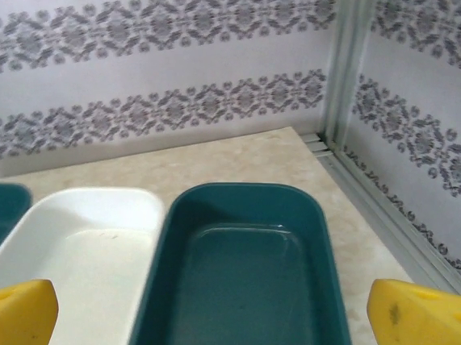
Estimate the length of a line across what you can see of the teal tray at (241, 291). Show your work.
Physical size ~ 16.3 cm
Edge pixels: (150, 274), (336, 274)
Size in pixels = 336 - 150 = 186 px
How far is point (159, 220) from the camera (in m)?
0.369
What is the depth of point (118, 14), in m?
0.422
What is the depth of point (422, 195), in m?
0.419
